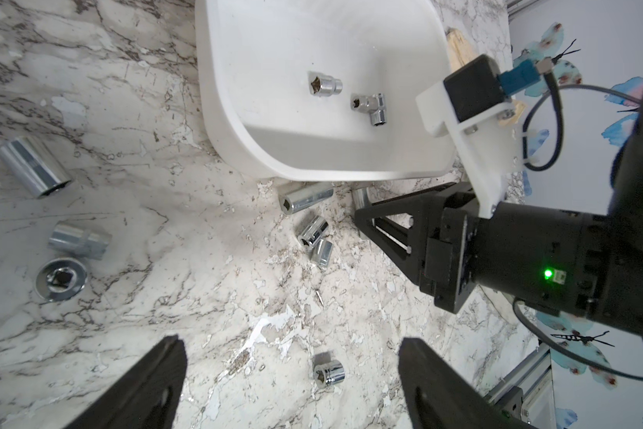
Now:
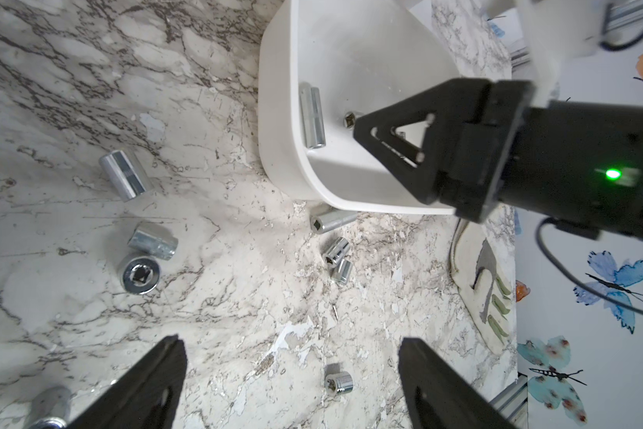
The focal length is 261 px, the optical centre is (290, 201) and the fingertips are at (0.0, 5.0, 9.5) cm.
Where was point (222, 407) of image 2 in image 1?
[191, 414]
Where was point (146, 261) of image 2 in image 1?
[67, 263]
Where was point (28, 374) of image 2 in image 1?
out of view
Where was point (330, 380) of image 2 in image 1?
[318, 371]
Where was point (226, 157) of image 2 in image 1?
[168, 138]
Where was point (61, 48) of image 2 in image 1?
out of view
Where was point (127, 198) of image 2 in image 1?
[37, 194]
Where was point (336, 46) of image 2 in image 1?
[292, 2]
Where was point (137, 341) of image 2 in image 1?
[77, 353]
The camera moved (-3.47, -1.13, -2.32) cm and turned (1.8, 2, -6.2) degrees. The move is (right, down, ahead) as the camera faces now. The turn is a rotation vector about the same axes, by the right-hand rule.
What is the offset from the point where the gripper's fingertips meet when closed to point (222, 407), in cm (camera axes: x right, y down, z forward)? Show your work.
Match in image 1: (191, 414)
Lens distortion: small
With the camera's turn undone = (191, 414) rotated by (-1.8, -2, 6.2) degrees = (154, 418)
Parallax in x = 154 - 222 = -68 px
Pixels from centre = 154 - 290 = -136 px
Depth = (focal length × move right - pixels from centre × move ahead) / parallax = (261 × (-3.47) - (-136) × (-2.32)) / (-68) = (-905.67 - 315.52) / (-68) = -1221.19 / (-68) = 18.0 cm
Right of the camera ≈ -4.7 cm
Down from the camera ≈ 13.4 cm
Offset = (right, down, depth) - fingertips = (-4.7, 13.4, 18.0) - (0.0, 5.0, 9.5) = (-4.7, 8.4, 8.5) cm
Between the fingers? no
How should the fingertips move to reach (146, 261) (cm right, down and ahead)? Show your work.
Match in image 1: (67, 263)
Lens distortion: small
With the camera's turn undone = (67, 263) rotated by (-1.8, -2, 6.2) degrees = (43, 248)
Parallax in x = 43 - 146 = -103 px
Pixels from centre = 43 - 290 = -247 px
Depth = (focal length × move right - pixels from centre × move ahead) / parallax = (261 × (-3.47) - (-247) × (-2.32)) / (-103) = (-905.67 - 573.04) / (-103) = -1478.71 / (-103) = 14.4 cm
Right of the camera ≈ -8.0 cm
Down from the camera ≈ 3.1 cm
Offset = (right, down, depth) - fingertips = (-8.0, 3.1, 14.4) - (0.0, 5.0, 9.5) = (-8.0, -1.9, 4.9) cm
Between the fingers? no
